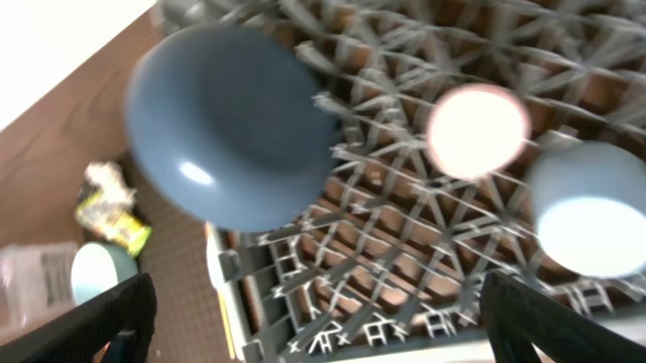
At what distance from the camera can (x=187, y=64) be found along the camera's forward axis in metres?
0.24

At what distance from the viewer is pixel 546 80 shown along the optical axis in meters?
0.29

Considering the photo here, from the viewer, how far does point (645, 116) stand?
26.2 centimetres

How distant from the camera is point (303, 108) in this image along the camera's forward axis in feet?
0.98

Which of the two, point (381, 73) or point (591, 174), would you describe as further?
point (381, 73)

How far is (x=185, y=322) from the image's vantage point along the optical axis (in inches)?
19.39

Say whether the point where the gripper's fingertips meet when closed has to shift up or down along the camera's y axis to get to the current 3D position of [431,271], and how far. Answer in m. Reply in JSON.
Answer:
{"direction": "down", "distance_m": 0.057}

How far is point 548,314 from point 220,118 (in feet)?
0.74

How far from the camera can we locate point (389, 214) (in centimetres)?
36.2

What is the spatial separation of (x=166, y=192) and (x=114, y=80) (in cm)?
45.3

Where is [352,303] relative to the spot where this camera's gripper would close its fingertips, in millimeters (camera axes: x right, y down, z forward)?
(38, 108, 284)

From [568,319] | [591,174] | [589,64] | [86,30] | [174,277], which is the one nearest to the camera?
[568,319]

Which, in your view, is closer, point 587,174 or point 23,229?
point 587,174

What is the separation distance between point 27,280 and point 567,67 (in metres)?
0.78

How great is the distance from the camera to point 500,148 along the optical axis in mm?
212

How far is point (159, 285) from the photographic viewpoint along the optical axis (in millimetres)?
517

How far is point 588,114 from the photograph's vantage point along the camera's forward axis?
0.899ft

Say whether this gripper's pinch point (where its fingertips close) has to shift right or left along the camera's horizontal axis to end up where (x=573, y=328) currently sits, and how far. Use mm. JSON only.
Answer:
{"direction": "right", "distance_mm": 51}

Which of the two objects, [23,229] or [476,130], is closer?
[476,130]

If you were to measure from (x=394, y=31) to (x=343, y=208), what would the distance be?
201mm

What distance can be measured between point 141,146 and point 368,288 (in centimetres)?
27.2

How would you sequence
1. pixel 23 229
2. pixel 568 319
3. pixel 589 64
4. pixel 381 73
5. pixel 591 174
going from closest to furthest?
pixel 568 319 → pixel 591 174 → pixel 589 64 → pixel 381 73 → pixel 23 229

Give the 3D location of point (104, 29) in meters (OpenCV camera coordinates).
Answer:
(-0.368, -0.257, 0.554)

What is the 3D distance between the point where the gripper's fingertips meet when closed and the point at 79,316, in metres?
0.06

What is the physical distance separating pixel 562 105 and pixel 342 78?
217 millimetres

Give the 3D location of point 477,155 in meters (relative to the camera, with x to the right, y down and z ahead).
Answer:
(0.107, -0.016, 0.221)

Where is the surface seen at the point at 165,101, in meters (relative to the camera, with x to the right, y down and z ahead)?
(-0.110, -0.056, 0.232)
